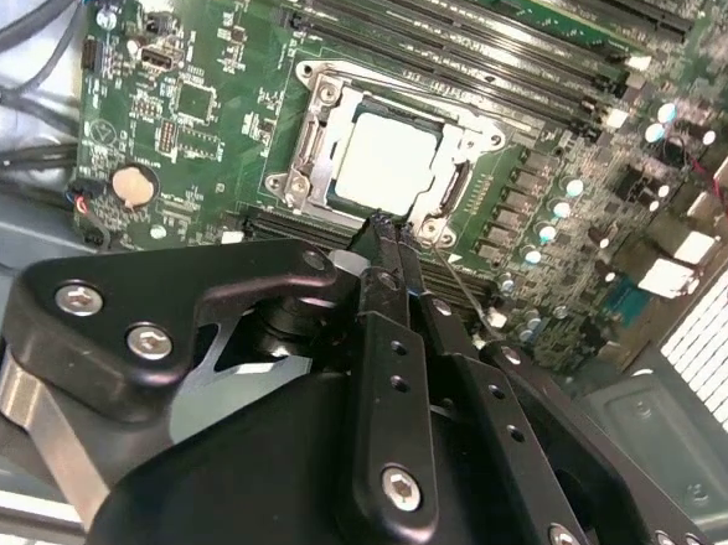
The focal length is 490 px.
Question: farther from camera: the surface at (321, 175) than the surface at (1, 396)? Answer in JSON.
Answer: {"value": true}

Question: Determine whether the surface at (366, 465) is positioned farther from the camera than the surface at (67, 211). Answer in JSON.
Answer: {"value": false}

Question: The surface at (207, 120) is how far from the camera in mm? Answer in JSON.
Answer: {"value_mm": 229}

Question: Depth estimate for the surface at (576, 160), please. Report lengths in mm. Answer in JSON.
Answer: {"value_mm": 242}

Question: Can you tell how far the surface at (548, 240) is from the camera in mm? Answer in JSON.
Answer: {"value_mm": 255}

